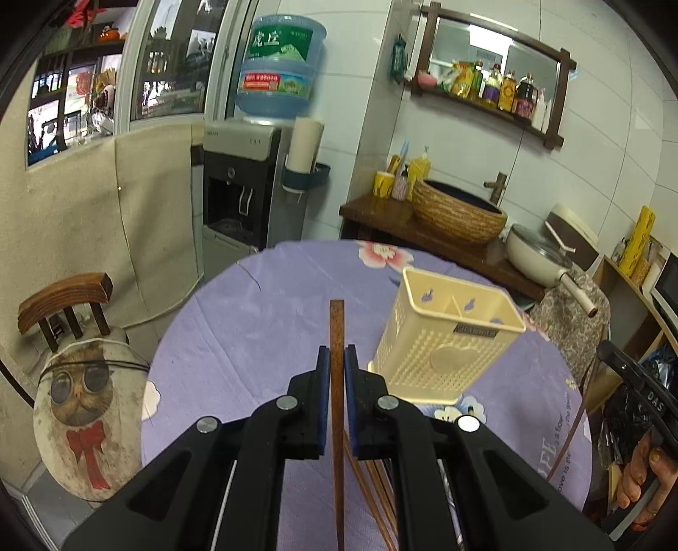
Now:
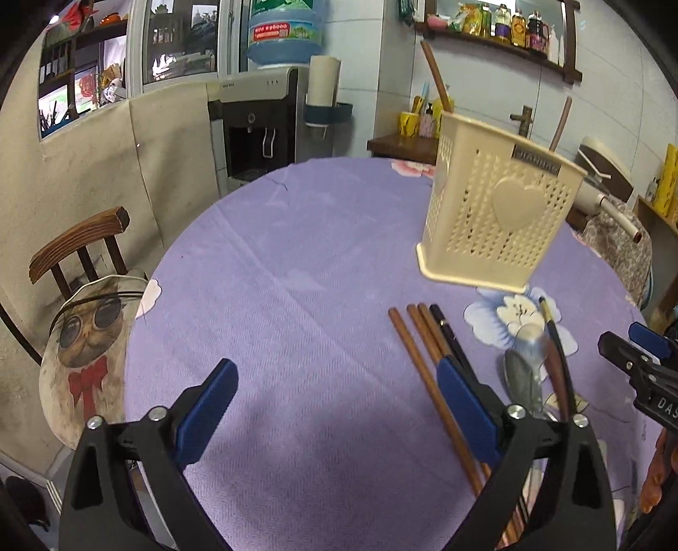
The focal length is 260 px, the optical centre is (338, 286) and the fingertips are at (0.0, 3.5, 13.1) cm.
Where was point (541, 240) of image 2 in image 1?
[472, 374]
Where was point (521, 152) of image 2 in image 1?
[462, 328]
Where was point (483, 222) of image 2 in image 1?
[421, 368]
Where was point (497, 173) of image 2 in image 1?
[437, 342]
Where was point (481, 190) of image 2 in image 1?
[421, 352]
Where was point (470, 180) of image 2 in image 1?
[413, 347]
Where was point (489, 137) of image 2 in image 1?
[434, 321]
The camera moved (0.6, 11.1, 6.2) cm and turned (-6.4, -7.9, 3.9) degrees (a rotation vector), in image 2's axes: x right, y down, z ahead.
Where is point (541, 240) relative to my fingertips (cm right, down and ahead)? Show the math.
Match in image 1: (472, 374)
Lens distortion: too large to triangulate
Depth: about 19.5 cm
Right of the camera: about 20.0 cm
Down from the camera: about -4.5 cm
From the fingertips = (right, down, depth) - fingertips = (20.0, -4.5, 19.5) - (0.0, 3.5, 13.1) = (20.0, -8.0, 6.4) cm
If I closed now, would that point be between the fingertips? no
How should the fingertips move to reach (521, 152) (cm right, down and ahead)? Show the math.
Match in image 1: (462, 328)
Lens distortion: too large to triangulate
Depth: about 14.6 cm
Right of the camera: about 14.3 cm
Down from the camera: about -10.5 cm
From the fingertips = (right, down, depth) - fingertips = (14.3, -10.5, 14.6) - (0.0, 3.5, 13.1) = (14.3, -14.0, 1.5) cm
If I closed now, would that point be between the fingertips? no
